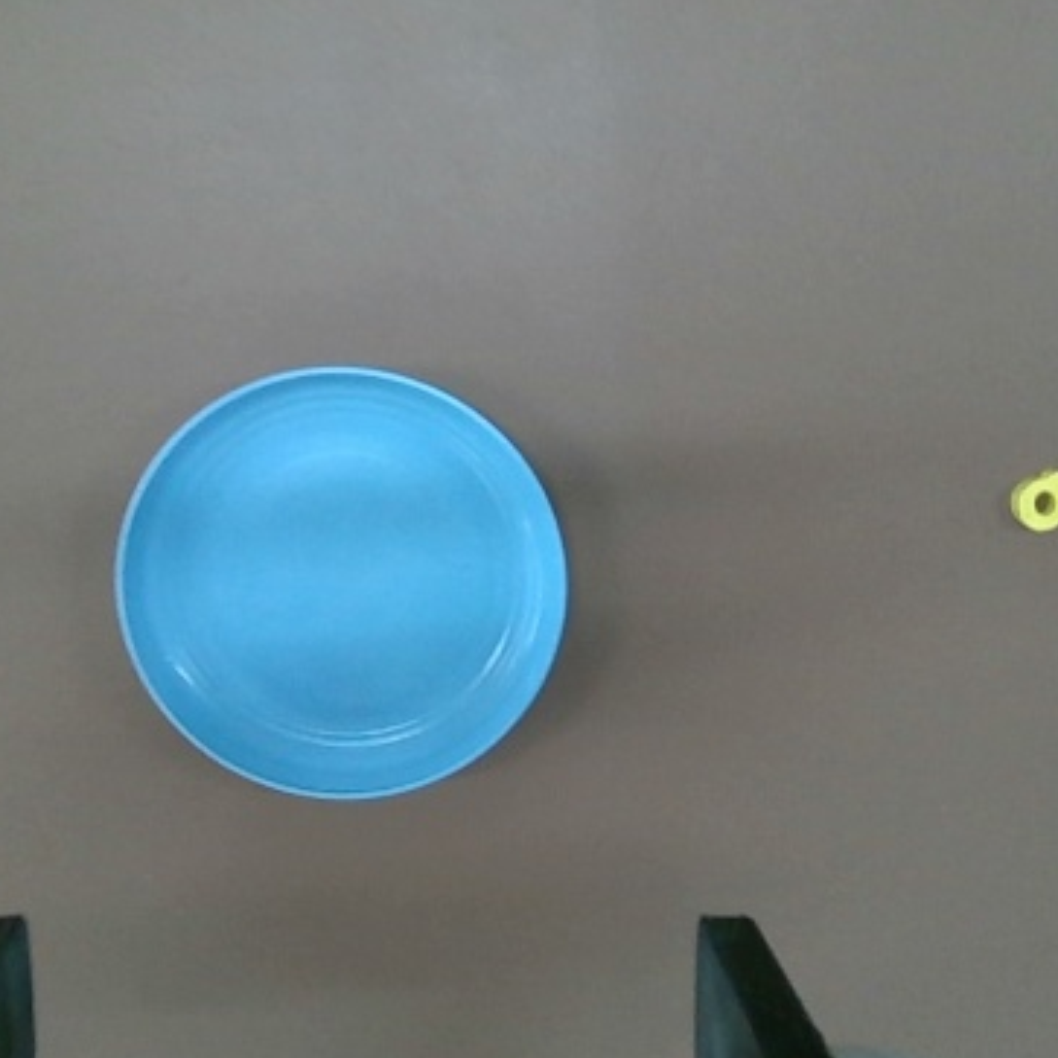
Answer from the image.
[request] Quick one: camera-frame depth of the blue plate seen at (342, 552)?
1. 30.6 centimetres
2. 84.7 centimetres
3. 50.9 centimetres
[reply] 3
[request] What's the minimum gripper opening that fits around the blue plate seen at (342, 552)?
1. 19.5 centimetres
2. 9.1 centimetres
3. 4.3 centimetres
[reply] 1
